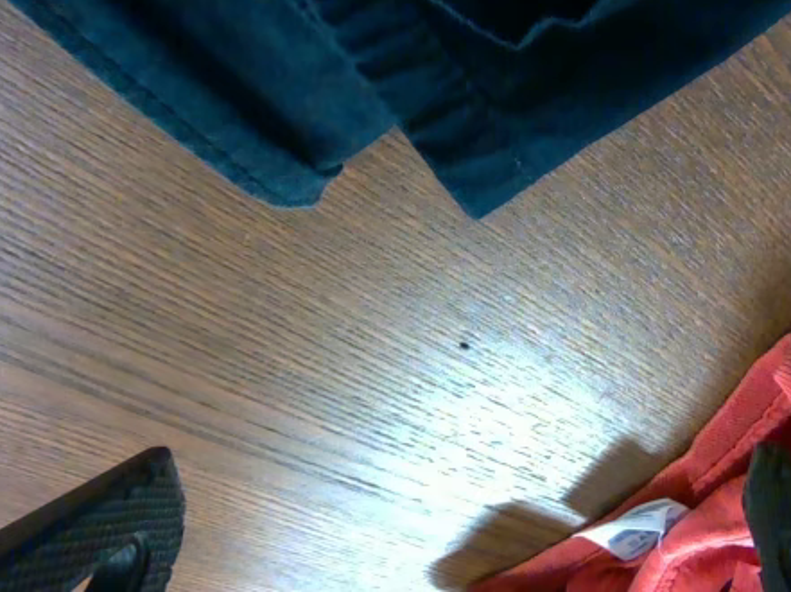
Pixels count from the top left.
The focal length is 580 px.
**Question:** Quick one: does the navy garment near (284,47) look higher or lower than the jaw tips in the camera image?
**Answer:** higher

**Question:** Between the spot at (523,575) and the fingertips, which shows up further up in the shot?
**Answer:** the fingertips

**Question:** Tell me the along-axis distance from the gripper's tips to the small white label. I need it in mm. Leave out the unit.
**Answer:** 71

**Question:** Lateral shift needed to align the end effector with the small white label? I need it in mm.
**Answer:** 57 to the right

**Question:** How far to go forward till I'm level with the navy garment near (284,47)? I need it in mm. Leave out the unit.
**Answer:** 25

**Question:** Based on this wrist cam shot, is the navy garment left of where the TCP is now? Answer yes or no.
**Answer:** yes

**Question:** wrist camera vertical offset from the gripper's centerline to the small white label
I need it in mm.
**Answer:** 102 down

